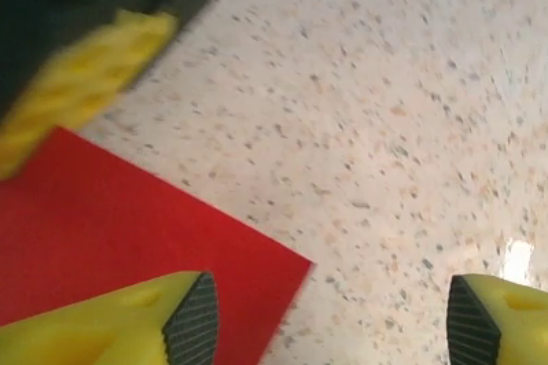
Operator: What's the distance from the claw tips to the red sheet at (22, 229)?
Robot: Approx. 8.9 centimeters
